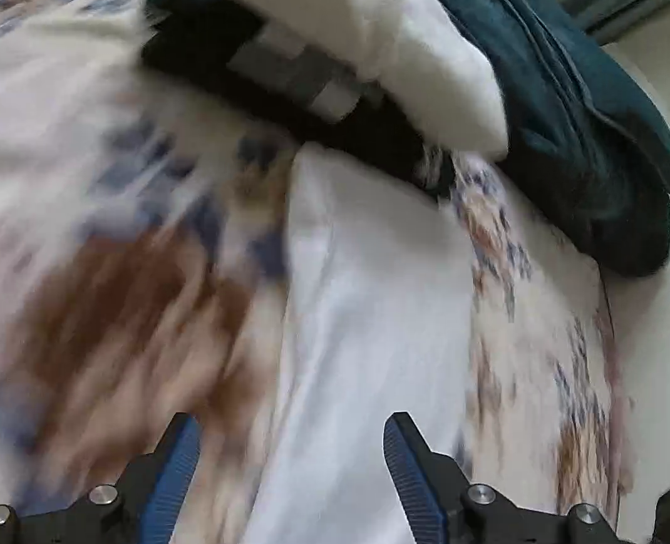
ok so the surface at (224, 359) and the surface at (550, 59), which one is further away from the camera in this shot
the surface at (550, 59)

Let me know the depth of the surface at (21, 53). Round it.
15 centimeters

Need depth of the surface at (327, 203) from the camera. Round it.
27 centimeters

